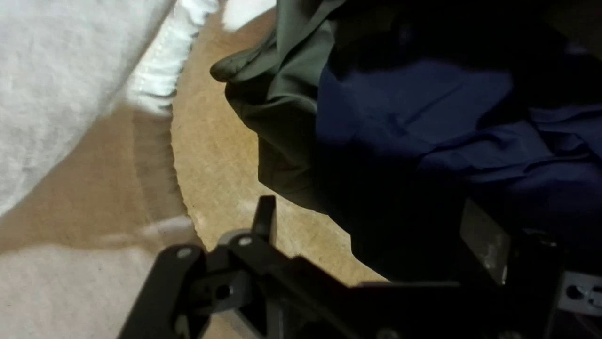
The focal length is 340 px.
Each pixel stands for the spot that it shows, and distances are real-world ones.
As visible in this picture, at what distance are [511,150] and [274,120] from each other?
6.13 inches

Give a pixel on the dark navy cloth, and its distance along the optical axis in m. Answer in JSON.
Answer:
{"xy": [413, 103], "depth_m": 0.202}

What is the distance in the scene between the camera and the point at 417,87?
195 millimetres

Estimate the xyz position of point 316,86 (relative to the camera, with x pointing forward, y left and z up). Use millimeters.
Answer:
(237, -9, 58)

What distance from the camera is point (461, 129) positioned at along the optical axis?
0.202 m

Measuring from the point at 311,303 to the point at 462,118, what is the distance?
159 mm

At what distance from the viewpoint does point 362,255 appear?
29.1 cm

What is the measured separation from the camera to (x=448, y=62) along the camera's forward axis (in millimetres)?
181

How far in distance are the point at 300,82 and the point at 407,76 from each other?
0.076 meters

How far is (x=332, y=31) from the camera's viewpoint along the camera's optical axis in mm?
208

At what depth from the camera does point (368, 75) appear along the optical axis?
0.660ft

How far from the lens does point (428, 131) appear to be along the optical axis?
0.212 m

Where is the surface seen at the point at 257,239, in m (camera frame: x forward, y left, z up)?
(0.116, 0.015, -0.023)

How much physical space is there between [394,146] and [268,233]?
13.5 centimetres

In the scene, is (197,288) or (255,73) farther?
(255,73)

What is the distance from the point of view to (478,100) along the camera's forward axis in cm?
18.9

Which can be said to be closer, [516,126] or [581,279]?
[581,279]

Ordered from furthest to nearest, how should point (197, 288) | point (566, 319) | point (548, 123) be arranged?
point (566, 319) > point (548, 123) > point (197, 288)
